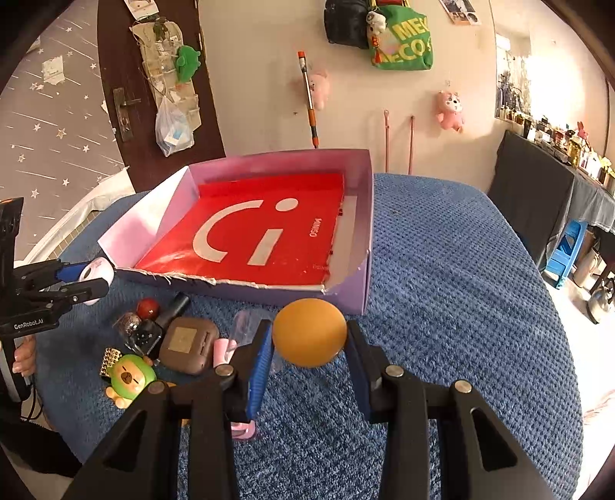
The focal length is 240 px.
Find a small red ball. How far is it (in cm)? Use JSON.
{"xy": [148, 309], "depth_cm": 18.8}
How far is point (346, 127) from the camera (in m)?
1.163
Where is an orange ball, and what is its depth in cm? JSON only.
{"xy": [308, 334], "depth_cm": 11.0}
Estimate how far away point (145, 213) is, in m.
0.285
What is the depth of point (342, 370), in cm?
15.2
